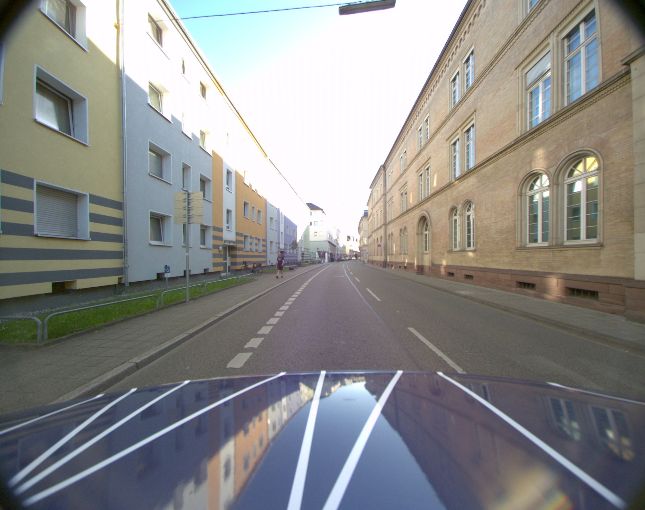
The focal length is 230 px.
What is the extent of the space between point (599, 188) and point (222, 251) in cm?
1639

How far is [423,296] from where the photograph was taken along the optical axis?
383 inches

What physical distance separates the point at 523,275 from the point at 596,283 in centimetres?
234

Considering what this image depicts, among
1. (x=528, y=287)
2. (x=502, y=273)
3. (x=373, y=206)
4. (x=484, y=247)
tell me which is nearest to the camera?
(x=528, y=287)

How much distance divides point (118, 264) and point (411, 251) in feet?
66.0

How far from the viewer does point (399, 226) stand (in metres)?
25.1

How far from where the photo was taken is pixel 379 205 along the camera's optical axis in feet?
113

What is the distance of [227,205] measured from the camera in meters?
15.5

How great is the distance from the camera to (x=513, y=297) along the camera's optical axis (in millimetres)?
8696

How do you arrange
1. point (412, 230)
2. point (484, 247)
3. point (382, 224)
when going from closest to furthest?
point (484, 247)
point (412, 230)
point (382, 224)

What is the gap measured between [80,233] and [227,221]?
9726mm

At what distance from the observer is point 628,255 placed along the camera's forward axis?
5456 millimetres

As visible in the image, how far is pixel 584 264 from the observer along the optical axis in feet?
21.0

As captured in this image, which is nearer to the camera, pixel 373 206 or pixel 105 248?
pixel 105 248

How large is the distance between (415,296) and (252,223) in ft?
50.0

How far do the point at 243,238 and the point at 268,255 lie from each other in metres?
6.56

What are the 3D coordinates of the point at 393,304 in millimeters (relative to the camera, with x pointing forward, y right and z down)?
(7901, 2425, 1645)

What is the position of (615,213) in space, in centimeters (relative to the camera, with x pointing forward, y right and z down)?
(567, 732, -110)

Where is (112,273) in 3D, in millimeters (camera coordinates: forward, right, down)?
(7448, -6942, 514)

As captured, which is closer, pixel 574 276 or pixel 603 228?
pixel 603 228

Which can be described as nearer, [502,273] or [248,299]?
[248,299]

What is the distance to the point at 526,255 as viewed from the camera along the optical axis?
328 inches

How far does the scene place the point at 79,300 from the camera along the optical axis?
260 inches
